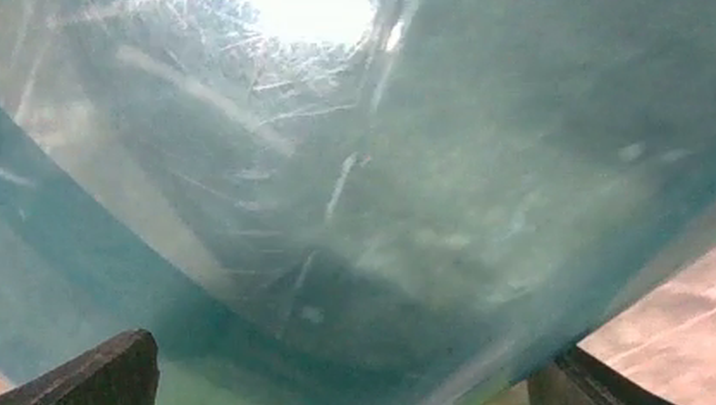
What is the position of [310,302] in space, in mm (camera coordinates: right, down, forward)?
(-16, 35, 257)

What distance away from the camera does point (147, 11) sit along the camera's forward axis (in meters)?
0.257

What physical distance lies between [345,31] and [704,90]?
9.8 cm

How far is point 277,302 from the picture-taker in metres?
0.265

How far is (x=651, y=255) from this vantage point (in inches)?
7.38

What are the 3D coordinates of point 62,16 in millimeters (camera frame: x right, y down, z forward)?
(-108, -68, 280)

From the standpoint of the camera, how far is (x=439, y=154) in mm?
213

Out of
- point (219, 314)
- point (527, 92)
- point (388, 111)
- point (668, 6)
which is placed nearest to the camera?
point (668, 6)

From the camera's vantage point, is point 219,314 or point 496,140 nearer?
point 496,140

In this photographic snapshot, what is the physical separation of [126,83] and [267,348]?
4.27 inches

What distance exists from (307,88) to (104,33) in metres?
0.088

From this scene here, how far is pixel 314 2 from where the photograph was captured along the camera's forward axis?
0.221m

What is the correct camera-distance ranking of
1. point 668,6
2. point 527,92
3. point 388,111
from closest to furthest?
point 668,6 < point 527,92 < point 388,111

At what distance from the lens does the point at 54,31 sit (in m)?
0.285

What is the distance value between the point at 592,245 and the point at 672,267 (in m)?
0.021

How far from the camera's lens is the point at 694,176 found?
0.584ft

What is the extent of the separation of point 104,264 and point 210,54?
109 millimetres

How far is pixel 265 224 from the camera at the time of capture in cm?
25.7

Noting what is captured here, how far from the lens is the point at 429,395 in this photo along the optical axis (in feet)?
0.786

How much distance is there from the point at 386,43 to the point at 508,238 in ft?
0.211

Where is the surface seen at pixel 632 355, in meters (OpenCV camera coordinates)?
(0.075, 0.042, 0.199)

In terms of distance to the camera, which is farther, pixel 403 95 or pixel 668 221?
pixel 403 95
